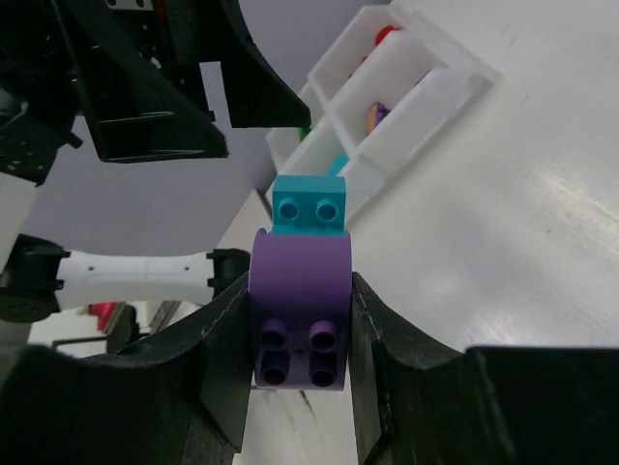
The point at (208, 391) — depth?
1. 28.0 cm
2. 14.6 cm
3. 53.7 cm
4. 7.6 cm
4. 7.6 cm
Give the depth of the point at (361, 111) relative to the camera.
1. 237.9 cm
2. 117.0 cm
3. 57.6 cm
3. 57.6 cm
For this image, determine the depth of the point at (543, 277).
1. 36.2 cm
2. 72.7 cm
1. 36.2 cm
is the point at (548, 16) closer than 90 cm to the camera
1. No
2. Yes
2. Yes
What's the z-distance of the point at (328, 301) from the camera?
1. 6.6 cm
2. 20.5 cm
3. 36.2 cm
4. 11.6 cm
4. 11.6 cm
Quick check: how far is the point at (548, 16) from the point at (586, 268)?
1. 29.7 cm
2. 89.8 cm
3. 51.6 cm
1. 29.7 cm
